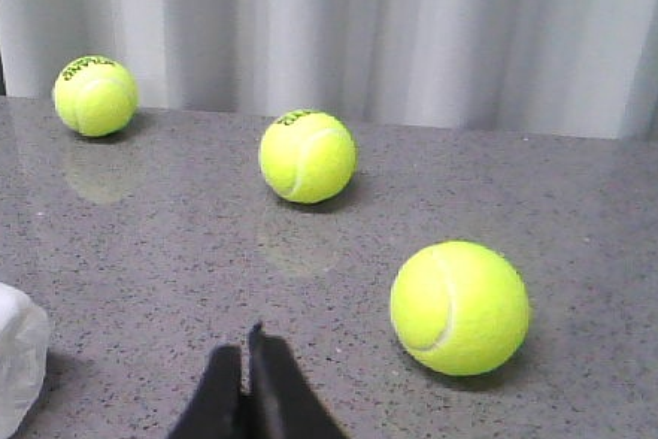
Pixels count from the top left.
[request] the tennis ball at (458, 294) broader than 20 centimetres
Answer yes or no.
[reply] No.
